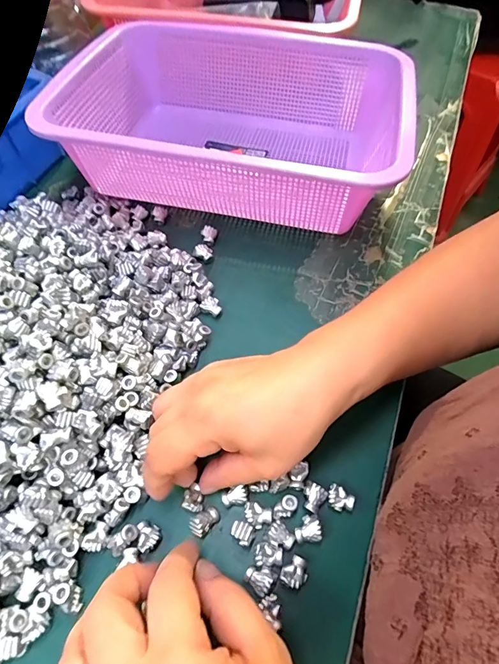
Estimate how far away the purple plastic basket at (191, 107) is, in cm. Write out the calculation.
Endpoints: (29, 104), (412, 169)
Real span ≈ 36.5 cm
Span in pixels = sqrt((412 - 29)^2 + (169 - 104)^2) = 388 px
Focal length ≈ 400 px
Depth = focal length * real span / span in pixels = 400 * 36.5 / 388 = 37.6 cm
